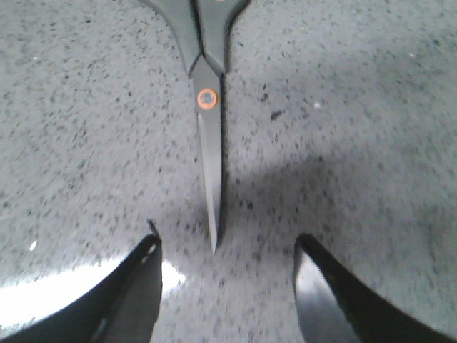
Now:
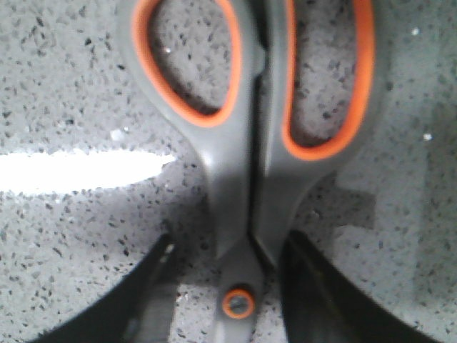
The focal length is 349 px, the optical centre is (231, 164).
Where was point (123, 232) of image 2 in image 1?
[126, 79]
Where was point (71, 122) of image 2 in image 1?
[89, 20]
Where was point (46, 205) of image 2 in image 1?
[78, 71]
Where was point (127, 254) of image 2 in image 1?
[130, 93]
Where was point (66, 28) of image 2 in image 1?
out of view
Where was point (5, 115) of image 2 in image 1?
[51, 23]
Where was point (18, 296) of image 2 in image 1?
[63, 136]
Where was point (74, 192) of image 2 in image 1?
[94, 60]
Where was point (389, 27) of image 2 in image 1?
out of view
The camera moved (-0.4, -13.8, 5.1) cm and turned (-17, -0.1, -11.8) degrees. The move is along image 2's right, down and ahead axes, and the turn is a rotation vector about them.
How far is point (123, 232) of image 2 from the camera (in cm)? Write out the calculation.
Match in image 1: (126, 79)
Lens distortion: small
Corrected for the turn = (126, 79) rotated by (17, 0.1, 11.8) degrees = (146, -66)
Disparity in y = -66 − 232 = -298 px
Pixels from centre = -66 − 164 = -230 px
Depth = (focal length × move down − pixels from centre × move ahead) / disparity = (349 × (-13.8) − (-230) × 5.1) / (-298) = (-4816.2 − (-1173)) / (-298) = -3643.2 / (-298) = 12.2 cm
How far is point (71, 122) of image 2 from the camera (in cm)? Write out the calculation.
Match in image 1: (89, 20)
Lens distortion: small
Corrected for the turn = (89, 20) rotated by (17, 0.1, 11.8) degrees = (111, -157)
Disparity in y = -157 − 122 = -279 px
Pixels from centre = -157 − 164 = -321 px
Depth = (focal length × move down − pixels from centre × move ahead) / disparity = (349 × (-13.8) − (-321) × 5.1) / (-279) = (-4816.2 − (-1637.1)) / (-279) = -3179.1 / (-279) = 11.4 cm
